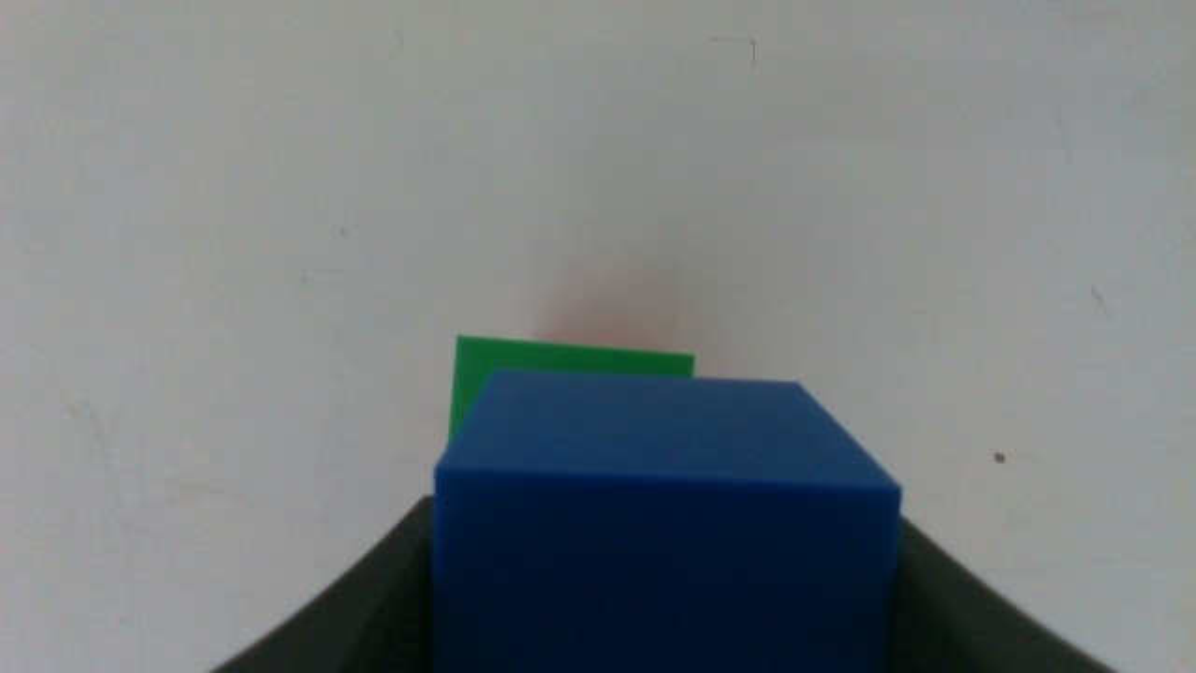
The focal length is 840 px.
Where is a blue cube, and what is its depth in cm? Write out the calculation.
Position in the image: (666, 529)
Edge pixels: (436, 522), (897, 522)
Apparent size = 897 - 436 = 461 px
Physical size: about 5.3 cm
Depth = focal length * physical size / apparent size = 840 * 5.3 / 461 = 9.7 cm
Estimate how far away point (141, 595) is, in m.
0.266
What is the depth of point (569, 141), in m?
0.276
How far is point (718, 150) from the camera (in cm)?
27.7
